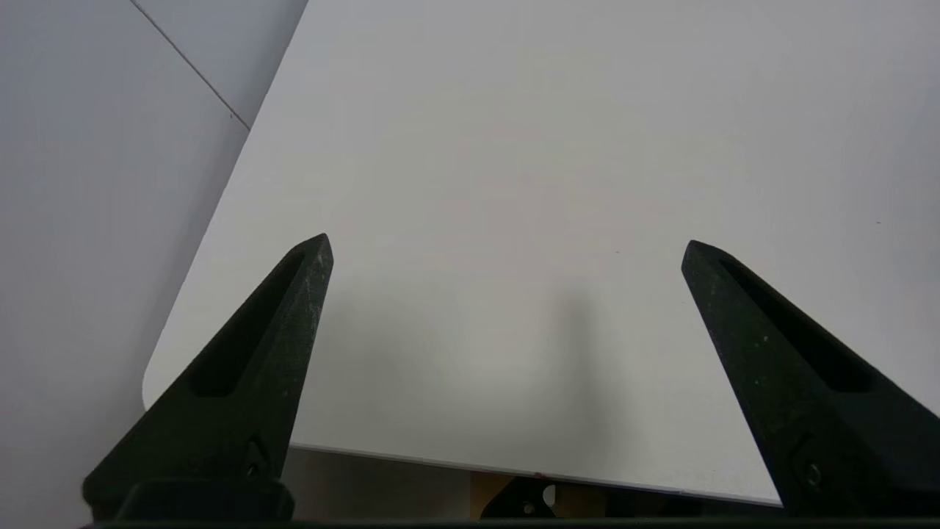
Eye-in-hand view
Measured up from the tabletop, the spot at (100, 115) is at 7.0 cm.
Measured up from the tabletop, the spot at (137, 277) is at 1.6 cm.
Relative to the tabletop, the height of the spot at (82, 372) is 1.9 cm.
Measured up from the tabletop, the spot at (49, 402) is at 2.6 cm.
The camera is 18.6 cm above the tabletop.
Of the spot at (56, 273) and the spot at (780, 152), the spot at (780, 152) is lower.
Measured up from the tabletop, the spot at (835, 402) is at 10.1 cm.
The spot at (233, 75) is 1.9 cm above the tabletop.
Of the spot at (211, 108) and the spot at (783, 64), the spot at (211, 108) is higher.
